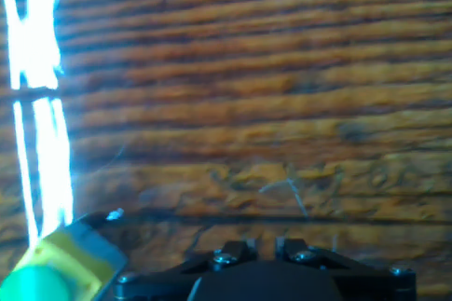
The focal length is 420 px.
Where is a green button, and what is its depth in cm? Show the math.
Location: (34, 283)
Edges: (3, 283), (66, 283)
Apparent size = 66 - 3 = 63 px
True size ≈ 5.0 cm
Depth = focal length · true size / apparent size = 420 · 5.0 / 63 = 33.3 cm
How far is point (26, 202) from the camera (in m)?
0.426
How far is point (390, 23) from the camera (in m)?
0.400
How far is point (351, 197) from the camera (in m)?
0.409
